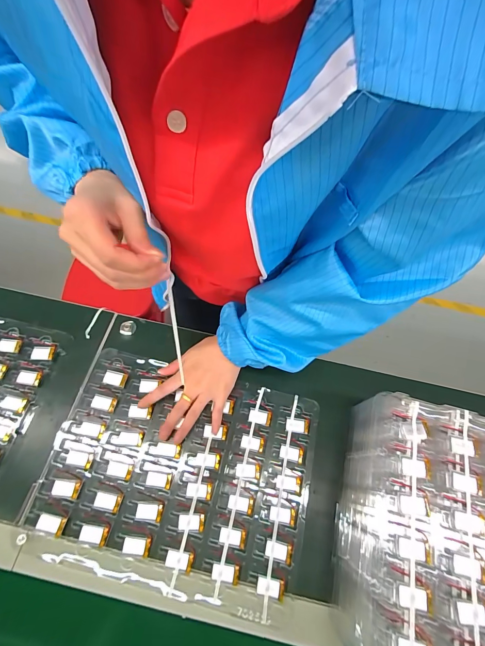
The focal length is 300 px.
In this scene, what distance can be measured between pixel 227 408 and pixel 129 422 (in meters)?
0.136

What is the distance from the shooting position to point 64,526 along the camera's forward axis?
0.364 metres

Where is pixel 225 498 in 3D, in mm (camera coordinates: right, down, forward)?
(-22, 224, 385)

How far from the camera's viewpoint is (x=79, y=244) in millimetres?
232

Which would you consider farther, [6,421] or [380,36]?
[6,421]

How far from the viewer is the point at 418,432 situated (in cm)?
33.4

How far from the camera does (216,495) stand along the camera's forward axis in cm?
38.5

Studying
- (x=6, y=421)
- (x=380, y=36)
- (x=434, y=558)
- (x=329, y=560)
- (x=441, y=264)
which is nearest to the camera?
(x=380, y=36)

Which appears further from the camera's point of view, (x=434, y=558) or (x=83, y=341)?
(x=83, y=341)

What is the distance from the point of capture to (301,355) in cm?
41.0

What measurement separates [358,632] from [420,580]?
72 millimetres

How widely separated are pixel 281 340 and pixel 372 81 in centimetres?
28.9

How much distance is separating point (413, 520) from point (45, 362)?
0.504m

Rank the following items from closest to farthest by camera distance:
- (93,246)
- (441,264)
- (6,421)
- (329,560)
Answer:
(93,246), (441,264), (329,560), (6,421)

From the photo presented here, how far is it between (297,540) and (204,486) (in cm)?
12.9

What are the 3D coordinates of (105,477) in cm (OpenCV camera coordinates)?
(-17.4, 19.7, 38.5)

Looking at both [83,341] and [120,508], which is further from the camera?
[83,341]

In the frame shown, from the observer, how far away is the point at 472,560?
0.287 meters

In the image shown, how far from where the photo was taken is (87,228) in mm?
224

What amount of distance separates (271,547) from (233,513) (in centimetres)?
5.7

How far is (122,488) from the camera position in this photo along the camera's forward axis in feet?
1.273

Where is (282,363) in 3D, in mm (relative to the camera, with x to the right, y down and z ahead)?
(50, 51, 381)

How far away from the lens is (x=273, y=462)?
410mm
